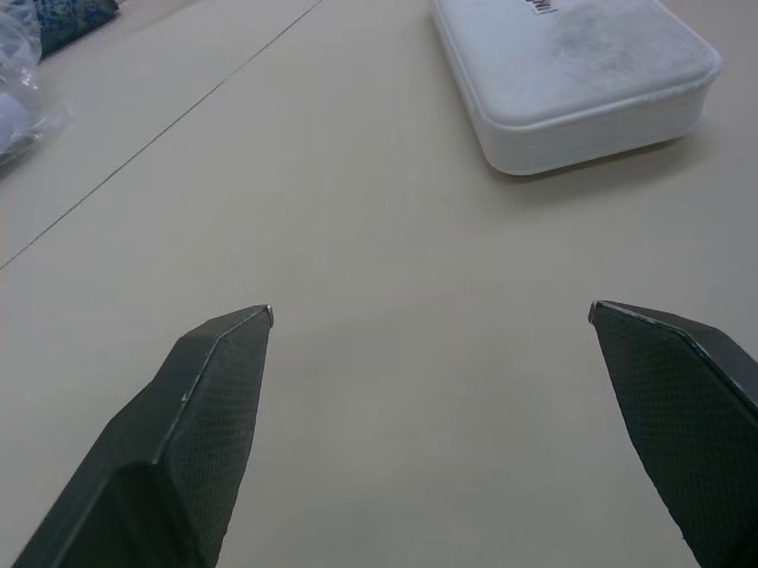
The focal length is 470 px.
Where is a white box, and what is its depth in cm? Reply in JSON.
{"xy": [570, 82], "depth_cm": 16.4}
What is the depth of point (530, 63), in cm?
17.6
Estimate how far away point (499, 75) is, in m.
0.177
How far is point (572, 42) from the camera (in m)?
0.176
